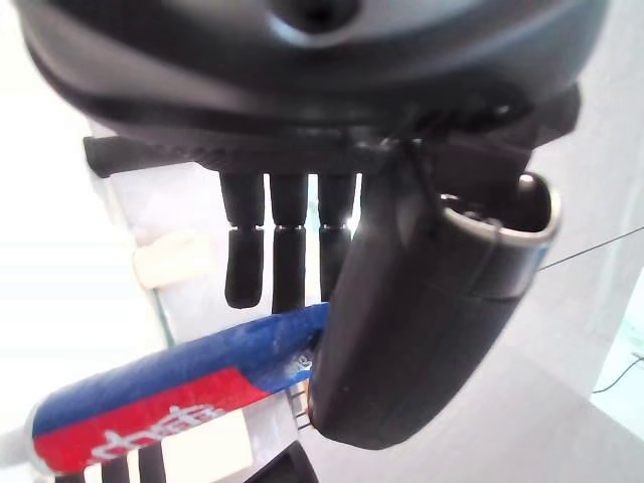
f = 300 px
Q: Depth comparison between the spot at pixel [44, 189] and the spot at pixel [393, 98]: which is farther?
A: spot at pixel [44, 189]
Q: I need to know which is nearer the camera, the spot at pixel [428, 373] or the spot at pixel [45, 86].
A: spot at pixel [428, 373]
Q: Need to know the nearer one: the spot at pixel [575, 51] or the spot at pixel [412, 411].
A: spot at pixel [575, 51]
Q: The spot at pixel [45, 86] is how far from the spot at pixel [412, 411]? Give it in centimeters.
A: 52.0
Q: How far away from the viewer does the spot at pixel [111, 307] sit? Give it in centimeters.
A: 46.5
Q: Taking depth into account, what's the distance between the spot at pixel [393, 98] and the spot at pixel [111, 307]? Give it in centimeters.
A: 55.0
